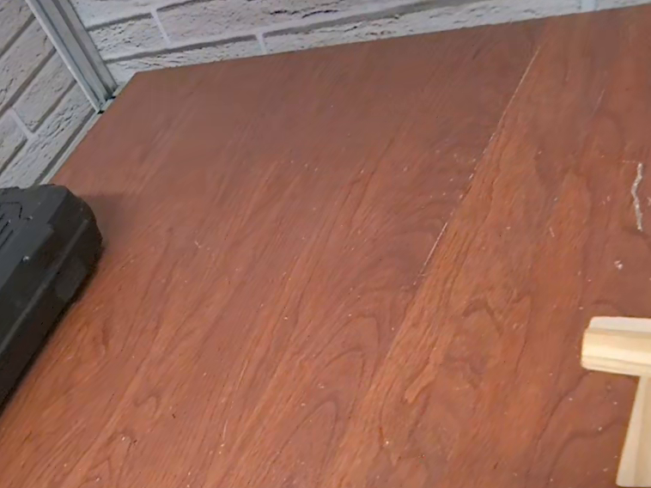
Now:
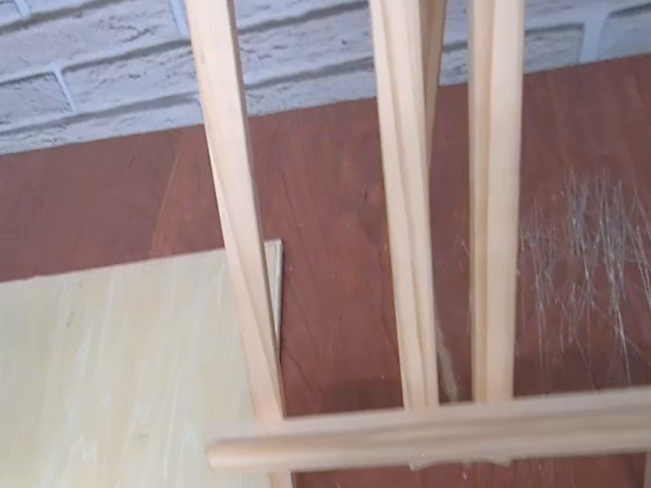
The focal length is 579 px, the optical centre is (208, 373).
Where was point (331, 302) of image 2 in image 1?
out of view
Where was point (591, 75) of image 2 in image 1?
out of view
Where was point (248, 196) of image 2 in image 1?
out of view
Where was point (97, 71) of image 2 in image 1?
out of view
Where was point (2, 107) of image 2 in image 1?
out of view
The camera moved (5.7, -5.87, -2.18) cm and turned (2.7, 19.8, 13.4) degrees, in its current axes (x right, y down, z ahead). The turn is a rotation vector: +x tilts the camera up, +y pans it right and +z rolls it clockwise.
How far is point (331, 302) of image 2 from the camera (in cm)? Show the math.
In image 1: out of view, so can't triangulate
Depth ≈ 39.9 cm
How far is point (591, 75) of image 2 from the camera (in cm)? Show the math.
In image 1: out of view, so can't triangulate
Depth ≈ 43.2 cm
